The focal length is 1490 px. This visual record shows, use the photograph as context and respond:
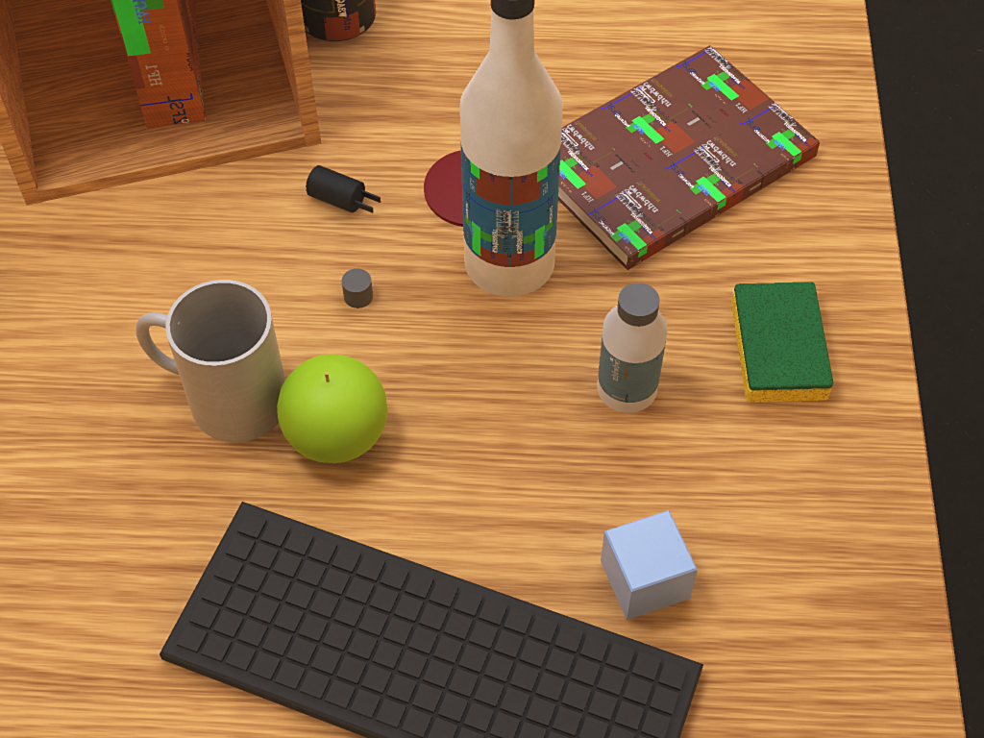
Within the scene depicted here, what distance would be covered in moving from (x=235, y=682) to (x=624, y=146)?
1.866 ft

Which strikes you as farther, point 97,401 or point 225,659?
point 97,401

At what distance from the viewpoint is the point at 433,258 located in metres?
1.253

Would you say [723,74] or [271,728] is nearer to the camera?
[271,728]

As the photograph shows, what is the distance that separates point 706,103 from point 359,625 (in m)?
0.573

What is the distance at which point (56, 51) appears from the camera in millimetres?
1370

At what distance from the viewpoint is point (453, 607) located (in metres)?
1.062

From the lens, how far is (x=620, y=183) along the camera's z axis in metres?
1.273

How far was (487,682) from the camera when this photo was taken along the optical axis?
102.8cm

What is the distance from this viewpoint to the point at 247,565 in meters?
1.077

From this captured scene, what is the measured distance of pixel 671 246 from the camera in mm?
1259

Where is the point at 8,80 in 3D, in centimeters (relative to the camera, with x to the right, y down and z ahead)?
(-40.6, -24.2, 125.2)

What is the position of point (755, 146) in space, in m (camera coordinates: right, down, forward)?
(0.229, -0.193, 1.296)

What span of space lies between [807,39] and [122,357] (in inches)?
27.21

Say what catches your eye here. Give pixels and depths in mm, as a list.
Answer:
- cylinder [356, 288]: 1208 mm
- sponge [781, 342]: 1175 mm

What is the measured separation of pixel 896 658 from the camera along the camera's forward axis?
1.054 metres

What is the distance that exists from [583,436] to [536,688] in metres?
0.215
